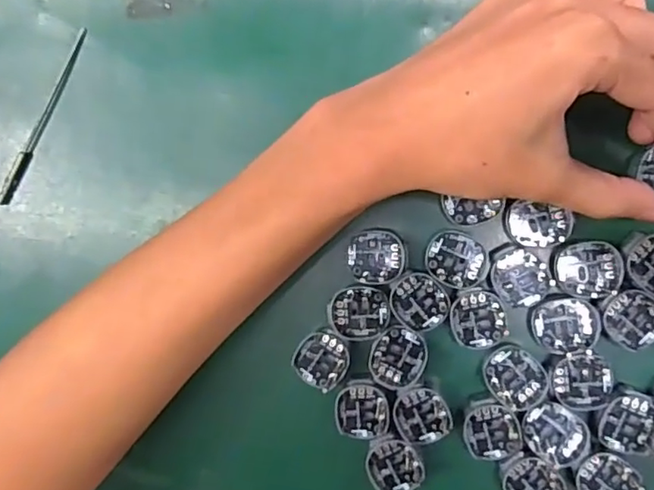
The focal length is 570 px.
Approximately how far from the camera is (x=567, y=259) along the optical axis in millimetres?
254

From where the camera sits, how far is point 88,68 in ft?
0.953

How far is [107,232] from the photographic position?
296 mm

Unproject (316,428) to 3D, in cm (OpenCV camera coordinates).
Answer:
(-0.4, 9.0, 28.8)

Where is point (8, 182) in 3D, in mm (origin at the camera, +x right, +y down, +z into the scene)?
(-164, -33, 302)

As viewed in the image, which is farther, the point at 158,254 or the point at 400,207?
the point at 400,207

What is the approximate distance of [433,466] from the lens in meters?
0.277

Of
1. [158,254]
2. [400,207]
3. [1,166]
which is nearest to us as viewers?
[158,254]

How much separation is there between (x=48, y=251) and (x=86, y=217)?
0.027 metres

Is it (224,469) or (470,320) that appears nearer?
(470,320)

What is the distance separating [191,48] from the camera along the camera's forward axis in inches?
11.03

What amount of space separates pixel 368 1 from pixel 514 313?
0.527ft

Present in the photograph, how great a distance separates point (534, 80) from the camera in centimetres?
20.2

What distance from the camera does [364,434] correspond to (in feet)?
0.892

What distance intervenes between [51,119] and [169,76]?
0.218ft

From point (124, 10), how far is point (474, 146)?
0.185 meters

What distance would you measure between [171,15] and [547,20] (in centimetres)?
17.5

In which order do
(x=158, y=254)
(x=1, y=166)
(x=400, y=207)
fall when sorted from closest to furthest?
(x=158, y=254) → (x=400, y=207) → (x=1, y=166)

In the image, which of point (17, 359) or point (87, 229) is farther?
point (87, 229)

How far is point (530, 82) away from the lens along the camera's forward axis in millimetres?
203

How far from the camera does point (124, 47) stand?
283 mm

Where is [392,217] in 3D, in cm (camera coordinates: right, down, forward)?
(3.2, -1.3, 27.2)

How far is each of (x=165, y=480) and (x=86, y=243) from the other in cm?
12.7
